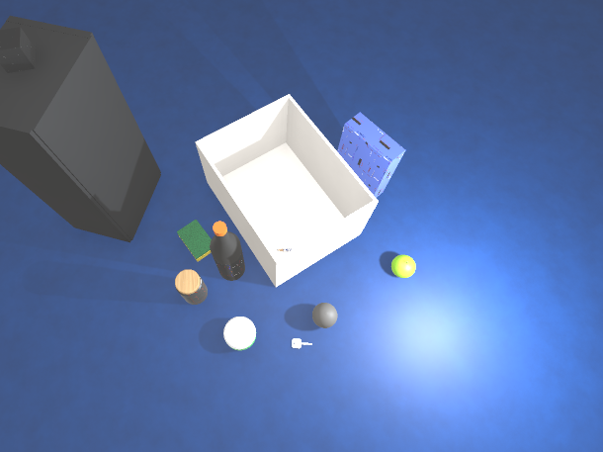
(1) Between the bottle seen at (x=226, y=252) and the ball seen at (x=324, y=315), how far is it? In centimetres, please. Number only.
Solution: 30.7
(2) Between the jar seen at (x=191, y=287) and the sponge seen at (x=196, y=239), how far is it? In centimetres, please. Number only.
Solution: 19.4
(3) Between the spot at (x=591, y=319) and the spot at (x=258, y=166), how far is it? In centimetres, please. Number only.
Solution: 103.3
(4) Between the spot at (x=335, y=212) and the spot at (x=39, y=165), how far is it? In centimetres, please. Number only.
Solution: 78.7
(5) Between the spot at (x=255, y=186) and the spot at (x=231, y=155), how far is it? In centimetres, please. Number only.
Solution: 12.4
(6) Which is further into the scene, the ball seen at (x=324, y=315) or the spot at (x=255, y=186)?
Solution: spot at (x=255, y=186)
